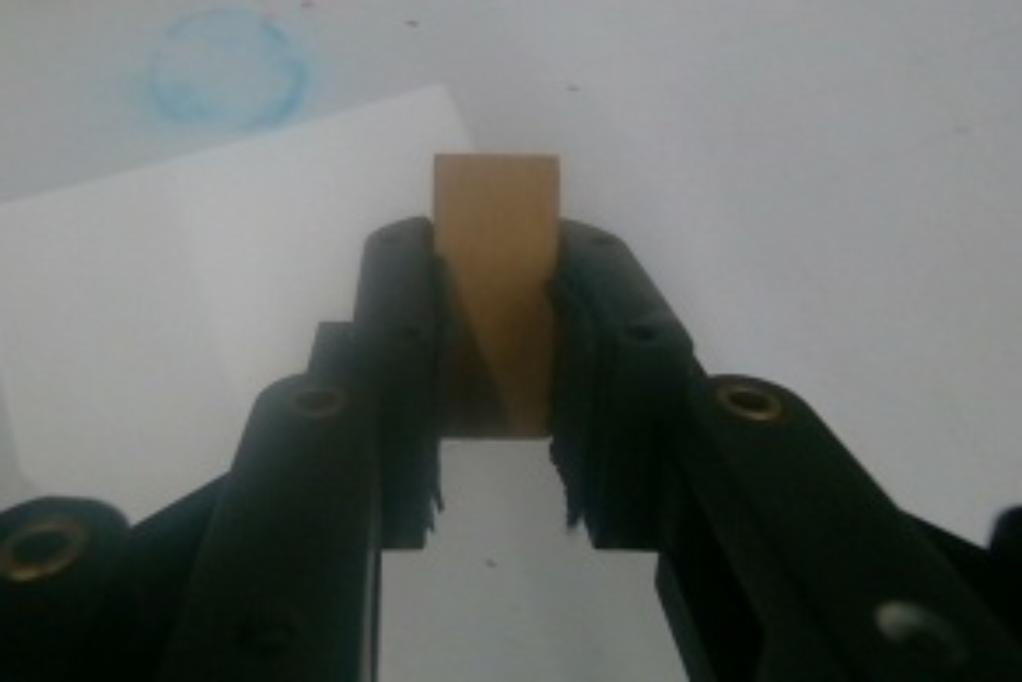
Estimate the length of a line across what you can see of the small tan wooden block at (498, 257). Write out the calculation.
True span ≈ 3.5 cm
Opposite edges: (498, 155), (498, 435)
Span in pixels = 435 − 155 = 280 px
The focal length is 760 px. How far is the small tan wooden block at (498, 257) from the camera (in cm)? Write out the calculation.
Distance from the camera = focal length × true span / span in pixels = 760 × 3.5 / 280 = 9.5 cm
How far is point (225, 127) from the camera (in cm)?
23.5
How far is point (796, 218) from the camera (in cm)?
24.9
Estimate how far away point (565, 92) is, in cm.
25.4
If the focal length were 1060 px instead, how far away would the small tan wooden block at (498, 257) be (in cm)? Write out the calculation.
Distance from the camera = focal length × true span / span in pixels = 1060 × 3.5 / 280 = 13.2 cm
